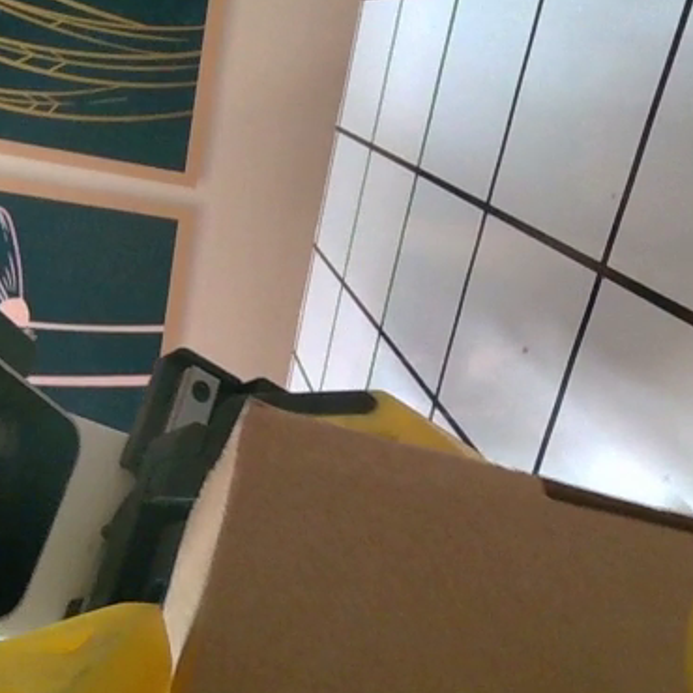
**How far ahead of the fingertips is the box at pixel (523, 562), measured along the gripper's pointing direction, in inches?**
0.4 in

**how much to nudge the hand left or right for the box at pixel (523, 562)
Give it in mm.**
13 mm right

